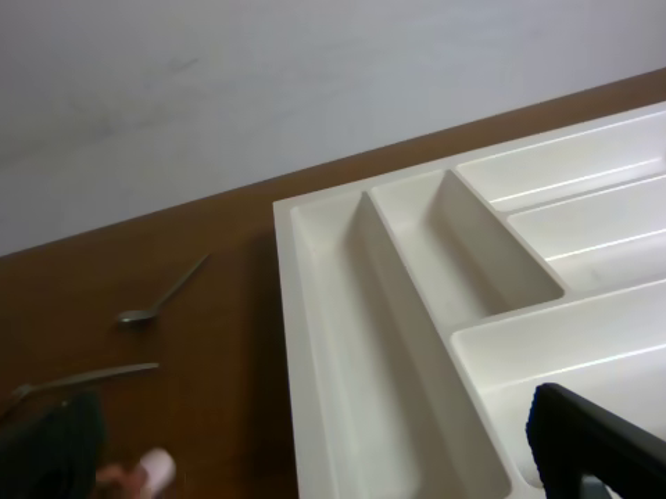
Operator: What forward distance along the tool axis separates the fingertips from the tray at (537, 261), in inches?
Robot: 7.3 inches
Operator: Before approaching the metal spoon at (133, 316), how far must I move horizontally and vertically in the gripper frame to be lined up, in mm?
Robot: Left: 175 millimeters, down: 170 millimeters
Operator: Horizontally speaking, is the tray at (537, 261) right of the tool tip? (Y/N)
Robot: Y
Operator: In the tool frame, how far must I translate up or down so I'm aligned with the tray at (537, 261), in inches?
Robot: Down: 2.4 inches
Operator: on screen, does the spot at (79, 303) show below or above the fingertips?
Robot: Above
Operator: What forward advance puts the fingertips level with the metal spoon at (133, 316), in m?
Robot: 0.281 meters
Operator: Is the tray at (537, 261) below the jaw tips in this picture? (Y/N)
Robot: N
